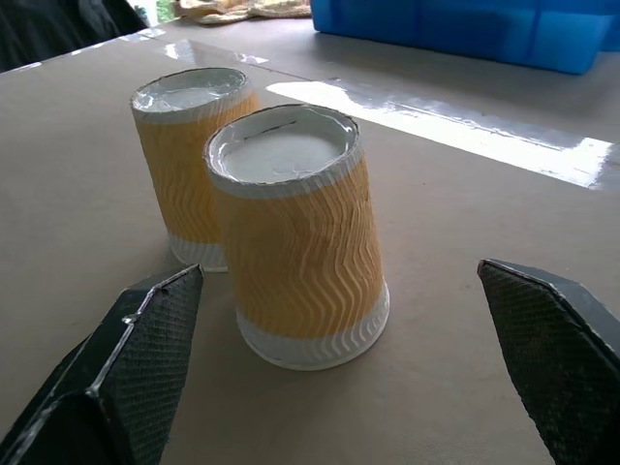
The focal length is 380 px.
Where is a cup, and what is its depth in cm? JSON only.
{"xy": [287, 165], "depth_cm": 12.6}
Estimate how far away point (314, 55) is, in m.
0.442
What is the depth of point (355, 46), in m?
0.451
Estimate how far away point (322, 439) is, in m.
0.133
